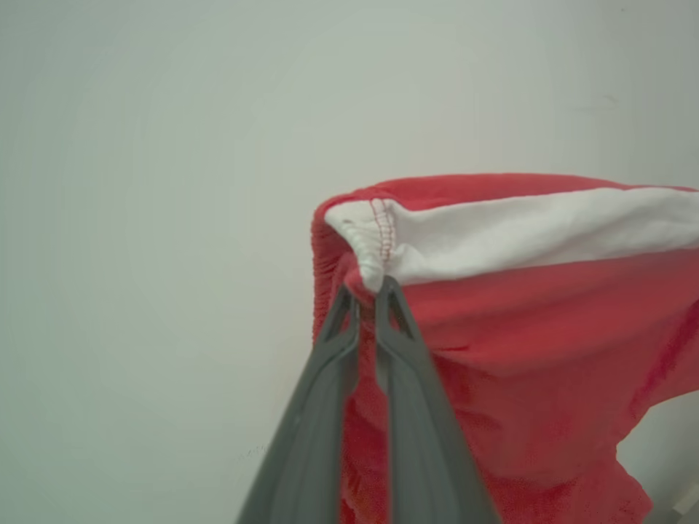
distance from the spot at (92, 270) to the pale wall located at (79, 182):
64 millimeters
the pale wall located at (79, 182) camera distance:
255 millimeters
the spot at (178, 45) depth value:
264 millimeters
